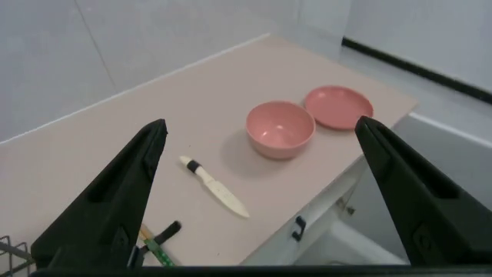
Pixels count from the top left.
Width-wise, the pink bowl @ (280, 125) comes in at 145 millimetres.
